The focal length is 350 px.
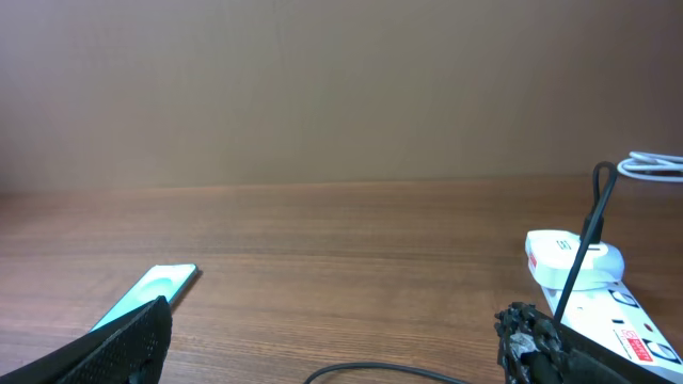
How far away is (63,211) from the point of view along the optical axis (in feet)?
2.245

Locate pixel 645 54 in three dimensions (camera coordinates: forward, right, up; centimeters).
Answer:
(47.9, 42.8, 19.0)

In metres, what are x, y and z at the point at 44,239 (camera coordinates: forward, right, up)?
(0.580, -0.498, -0.082)

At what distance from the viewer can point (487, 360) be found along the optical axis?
28.1 centimetres

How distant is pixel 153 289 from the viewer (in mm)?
405

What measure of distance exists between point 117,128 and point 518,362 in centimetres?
79.9

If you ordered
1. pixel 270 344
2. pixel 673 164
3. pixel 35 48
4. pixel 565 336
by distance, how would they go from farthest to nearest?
pixel 35 48 > pixel 673 164 > pixel 270 344 > pixel 565 336

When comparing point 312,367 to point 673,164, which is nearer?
point 312,367

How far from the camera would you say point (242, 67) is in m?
0.591

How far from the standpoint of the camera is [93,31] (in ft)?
2.001

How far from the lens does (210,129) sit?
65.6cm

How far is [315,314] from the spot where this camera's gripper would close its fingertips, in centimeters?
27.2

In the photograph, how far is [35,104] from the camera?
70.4cm

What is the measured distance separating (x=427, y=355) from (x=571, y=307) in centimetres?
12.8

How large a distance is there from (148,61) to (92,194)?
0.336 m

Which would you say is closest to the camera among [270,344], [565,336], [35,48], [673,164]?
[565,336]

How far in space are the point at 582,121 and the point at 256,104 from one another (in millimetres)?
532

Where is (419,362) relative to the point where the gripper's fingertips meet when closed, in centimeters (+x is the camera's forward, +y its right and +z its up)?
(19.1, 6.8, -10.7)

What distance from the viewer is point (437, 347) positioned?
0.977ft

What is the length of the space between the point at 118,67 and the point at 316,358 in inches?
24.87

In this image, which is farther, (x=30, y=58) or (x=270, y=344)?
(x=30, y=58)

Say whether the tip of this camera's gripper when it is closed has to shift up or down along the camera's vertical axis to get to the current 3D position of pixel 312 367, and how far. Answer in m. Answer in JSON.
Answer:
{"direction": "down", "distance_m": 0.116}

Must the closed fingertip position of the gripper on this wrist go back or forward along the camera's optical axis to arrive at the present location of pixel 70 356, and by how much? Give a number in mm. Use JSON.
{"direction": "back", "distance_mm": 33}

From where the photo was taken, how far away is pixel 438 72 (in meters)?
0.537

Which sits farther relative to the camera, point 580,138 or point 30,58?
point 30,58

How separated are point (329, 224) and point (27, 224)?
588 millimetres

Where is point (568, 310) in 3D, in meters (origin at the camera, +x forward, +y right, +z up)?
(0.287, 0.193, -0.101)
